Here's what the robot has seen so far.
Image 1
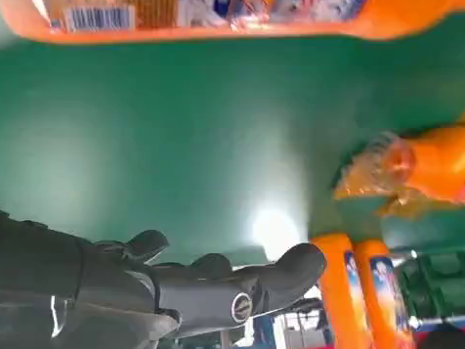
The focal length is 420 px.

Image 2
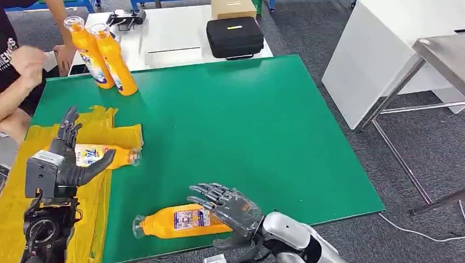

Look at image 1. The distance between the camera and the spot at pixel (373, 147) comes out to 467 millimeters.
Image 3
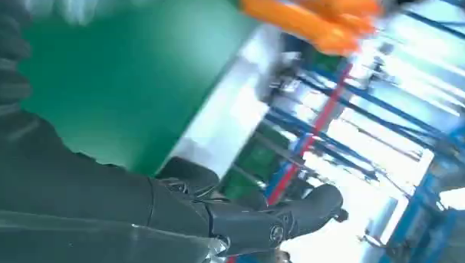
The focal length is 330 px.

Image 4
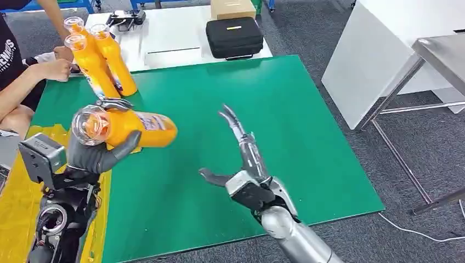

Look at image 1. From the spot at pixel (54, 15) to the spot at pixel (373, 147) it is 369 millimeters.
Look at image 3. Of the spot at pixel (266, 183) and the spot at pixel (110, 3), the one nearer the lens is the spot at pixel (110, 3).
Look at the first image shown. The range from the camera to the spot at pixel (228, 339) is 2383 millimeters.
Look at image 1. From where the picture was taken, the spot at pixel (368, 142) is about 466 millimeters away.
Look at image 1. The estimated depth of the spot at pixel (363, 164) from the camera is 496 millimeters.
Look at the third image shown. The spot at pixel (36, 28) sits 374 millimeters from the camera.
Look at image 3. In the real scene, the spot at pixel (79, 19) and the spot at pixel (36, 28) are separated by 53 millimeters, point to point.
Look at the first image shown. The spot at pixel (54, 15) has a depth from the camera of 182 millimeters.
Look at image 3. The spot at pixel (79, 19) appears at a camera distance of 412 millimeters.
